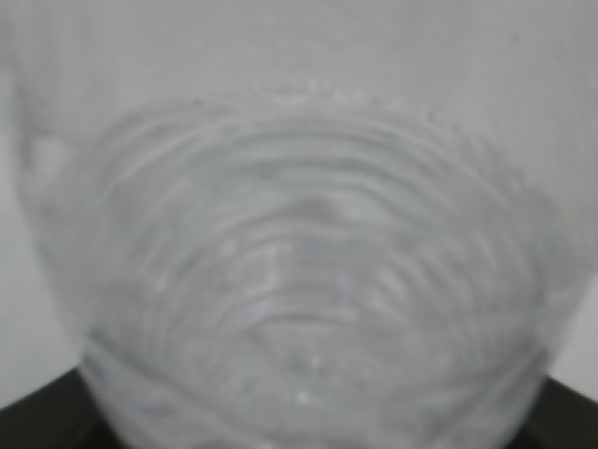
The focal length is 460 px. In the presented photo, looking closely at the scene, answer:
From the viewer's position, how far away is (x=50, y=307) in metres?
0.33

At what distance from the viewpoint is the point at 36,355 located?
0.30m

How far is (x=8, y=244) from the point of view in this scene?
0.38 m

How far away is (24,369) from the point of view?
0.952 ft

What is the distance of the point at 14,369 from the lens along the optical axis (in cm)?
28.9
